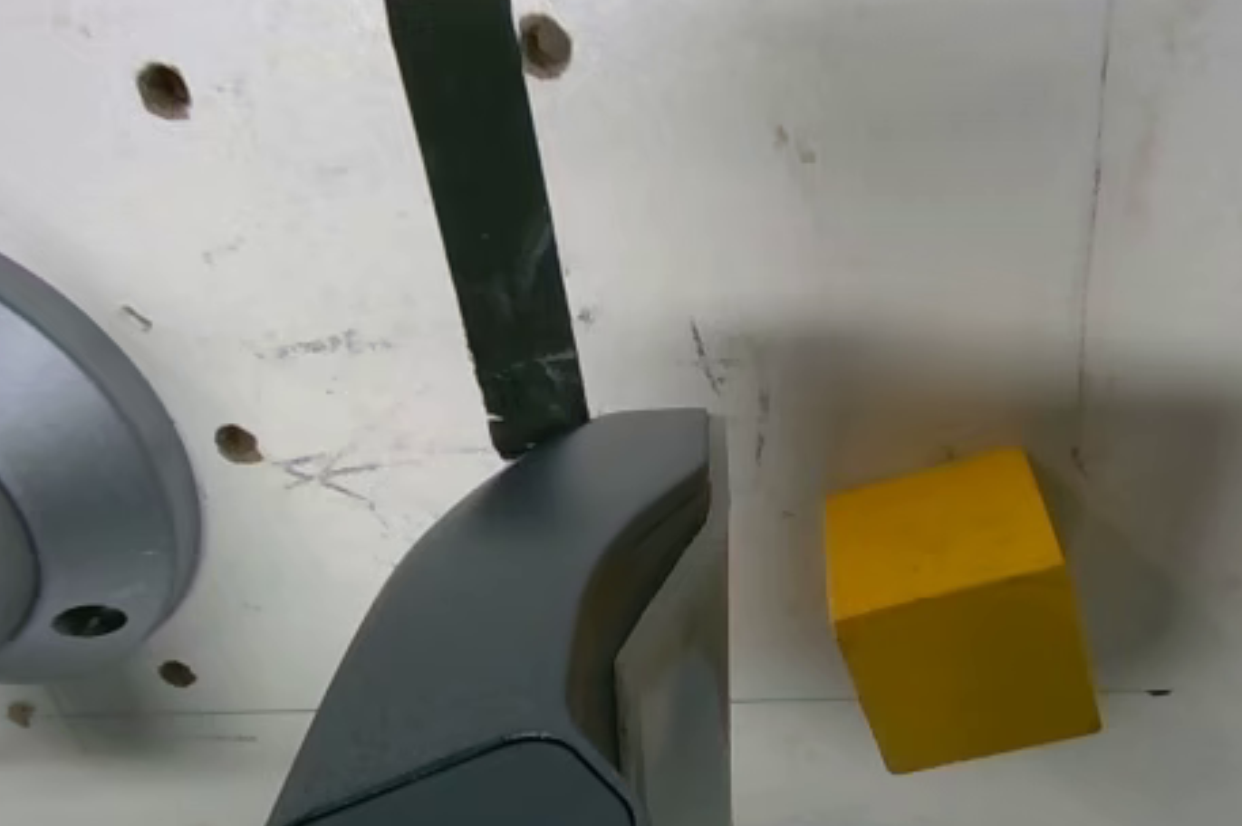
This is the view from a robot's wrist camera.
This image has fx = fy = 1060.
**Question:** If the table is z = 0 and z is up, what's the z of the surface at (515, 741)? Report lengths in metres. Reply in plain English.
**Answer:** Its height is 0.126 metres.

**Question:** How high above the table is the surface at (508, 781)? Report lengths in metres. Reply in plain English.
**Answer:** It's 0.129 metres up.

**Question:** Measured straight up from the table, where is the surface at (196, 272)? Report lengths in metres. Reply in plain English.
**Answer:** It's 0.000 metres up.

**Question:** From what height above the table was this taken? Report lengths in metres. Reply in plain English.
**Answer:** The camera is at 0.180 metres.

